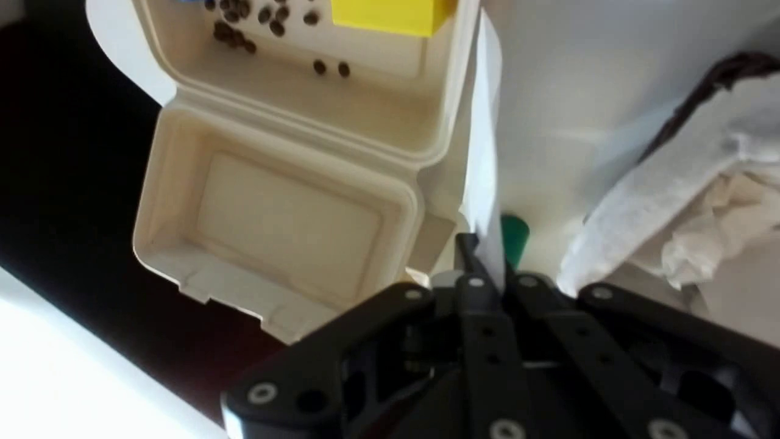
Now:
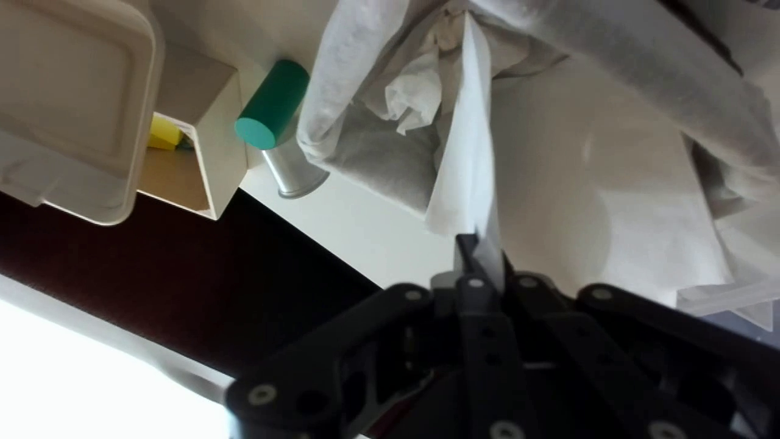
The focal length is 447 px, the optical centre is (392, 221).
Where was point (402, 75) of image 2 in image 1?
[686, 232]
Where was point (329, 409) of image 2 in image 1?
on the gripper
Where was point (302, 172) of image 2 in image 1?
hidden
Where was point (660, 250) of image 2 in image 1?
out of view
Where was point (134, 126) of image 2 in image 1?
[376, 276]
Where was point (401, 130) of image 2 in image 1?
[676, 284]
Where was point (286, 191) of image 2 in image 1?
hidden
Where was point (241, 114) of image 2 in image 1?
hidden
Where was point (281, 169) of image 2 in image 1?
hidden
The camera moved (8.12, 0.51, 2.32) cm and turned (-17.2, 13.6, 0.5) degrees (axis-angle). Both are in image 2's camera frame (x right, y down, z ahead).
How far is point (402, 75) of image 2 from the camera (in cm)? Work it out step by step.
Same point in image 1: (686, 232)
Lens distortion: small
Corrected for the turn = (686, 232) rotated by (17.2, -13.6, -0.5) degrees = (559, 99)
Shift in x = 559 − 402 = 157 px
Pixels from centre = 559 − 392 = 167 px
Depth = (focal length × move right − pixels from centre × move ahead) / shift = (447 × 8.12 − 167 × 2.32) / 157 = (3629.64 − 387.44) / 157 = 3242.2 / 157 = 20.7 cm
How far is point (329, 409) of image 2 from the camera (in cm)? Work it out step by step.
Same point in image 1: it moves with the camera, so can't triangulate
Depth ≈ 8.6 cm
